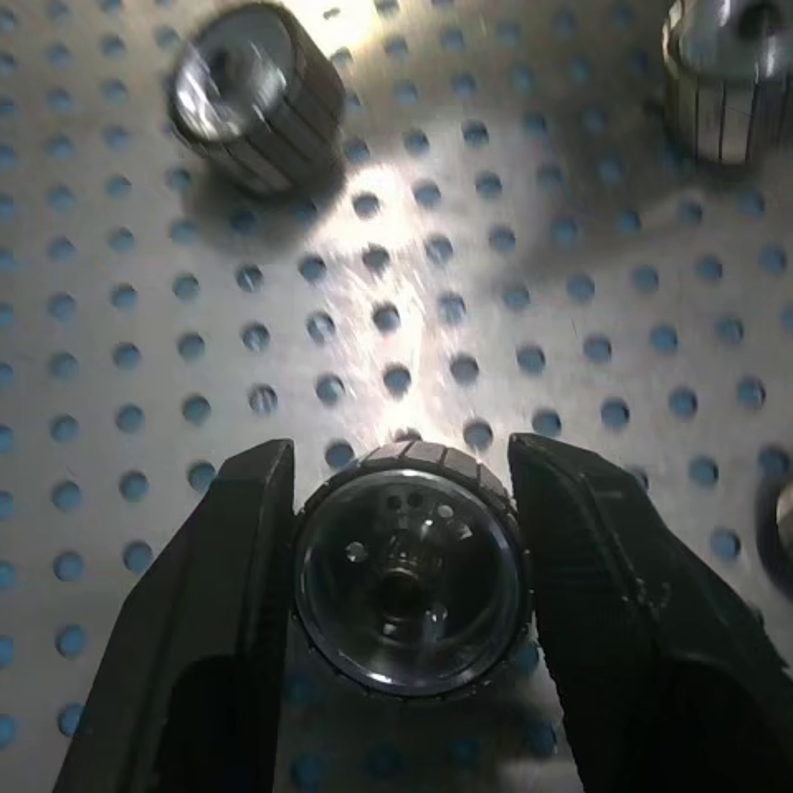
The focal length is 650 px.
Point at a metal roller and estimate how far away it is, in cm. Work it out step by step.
Pixel: (258, 98)
Edges: (197, 151), (321, 54)
Apparent span = √((321 - 197)² + (151 - 54)²) = 157 px
Real span ≈ 3.5 cm
Depth = focal length × real span / apparent span = 650 × 3.5 / 157 = 14.5 cm
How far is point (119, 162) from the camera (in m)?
0.165
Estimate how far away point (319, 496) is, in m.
0.102
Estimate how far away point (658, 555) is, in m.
0.069
